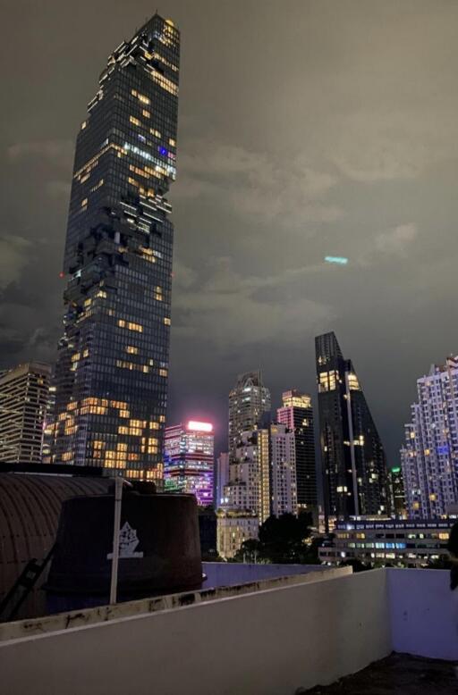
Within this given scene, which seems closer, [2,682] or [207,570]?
[2,682]

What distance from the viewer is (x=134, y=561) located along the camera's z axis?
41.8ft

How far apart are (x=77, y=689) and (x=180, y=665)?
1.35 m

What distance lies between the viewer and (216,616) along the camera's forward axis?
251 inches

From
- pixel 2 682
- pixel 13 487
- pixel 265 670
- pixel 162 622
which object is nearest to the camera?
pixel 2 682

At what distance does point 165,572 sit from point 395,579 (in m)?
6.22

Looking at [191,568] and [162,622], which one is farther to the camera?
[191,568]

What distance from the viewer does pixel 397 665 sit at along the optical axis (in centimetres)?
902

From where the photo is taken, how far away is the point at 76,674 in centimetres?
498

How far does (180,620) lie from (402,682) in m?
4.66

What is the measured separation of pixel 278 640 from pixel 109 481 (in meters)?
25.4

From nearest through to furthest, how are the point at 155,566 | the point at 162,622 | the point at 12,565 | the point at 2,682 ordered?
1. the point at 2,682
2. the point at 162,622
3. the point at 155,566
4. the point at 12,565

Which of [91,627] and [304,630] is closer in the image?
[91,627]

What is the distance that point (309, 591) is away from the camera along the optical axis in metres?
7.92

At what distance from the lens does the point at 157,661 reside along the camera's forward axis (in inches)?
223

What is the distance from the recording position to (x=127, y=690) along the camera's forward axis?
537 centimetres

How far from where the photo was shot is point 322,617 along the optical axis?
320 inches

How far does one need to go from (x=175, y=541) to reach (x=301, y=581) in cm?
547

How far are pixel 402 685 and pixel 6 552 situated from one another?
1572 centimetres

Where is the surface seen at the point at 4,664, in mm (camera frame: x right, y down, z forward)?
(-2030, 2873, 4508)

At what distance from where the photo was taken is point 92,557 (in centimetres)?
1275

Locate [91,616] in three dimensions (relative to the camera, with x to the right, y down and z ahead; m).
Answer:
(-1.73, 3.40, 6.27)

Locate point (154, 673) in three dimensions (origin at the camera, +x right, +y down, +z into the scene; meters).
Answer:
(-0.84, 3.69, 5.63)
